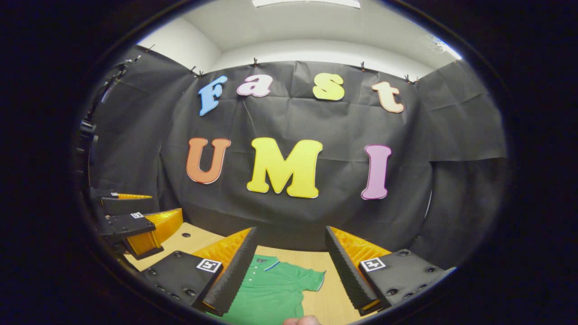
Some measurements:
In this image, the depth of the spot at (388, 127) is roughly 66.4 centimeters.
The depth of the spot at (278, 187) is 67.0 centimeters.
Measured from the camera, the spot at (238, 205) is 67.8 centimeters away.
The Euclidean distance from the spot at (278, 187) to the spot at (217, 93) measures 82.5 centimeters.
Between the spot at (242, 201) and the spot at (388, 127), the distance is 92.1 centimeters.
The spot at (380, 153) appears at a camera distance of 63.9 centimeters.
